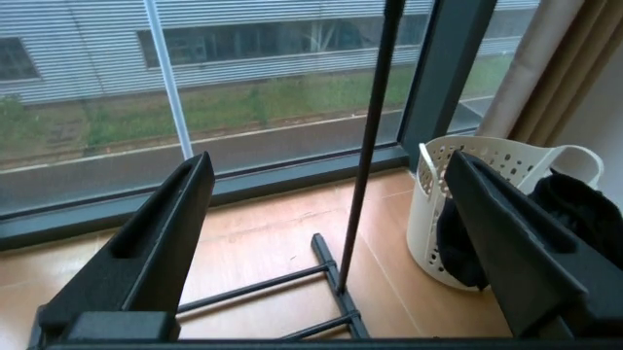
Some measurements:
Report the depth value at the surface at [423, 98].
A. 561mm
B. 810mm
C. 1170mm
C

checking depth order, the surface at [129, 48] or the surface at [280, 157] nearer the camera?
A. the surface at [280, 157]
B. the surface at [129, 48]
B

What's the depth to the surface at [425, 98]?
A. 546mm
B. 258mm
C. 1159mm
D. 2458mm
C

How far off is the surface at [366, 53] from whoever took this picture?
A. 1051mm
B. 693mm
A

Along the viewing direction, how far away is the surface at [63, 144]?
A. 945mm
B. 2882mm
C. 1651mm
A

Where along the depth axis is the surface at [620, 137], counting from the camera?
A. 610mm
B. 1026mm
C. 216mm
D. 363mm
B

How far is the surface at [620, 137] away from the surface at [280, 157]?
A. 553mm
B. 1154mm
C. 799mm
B

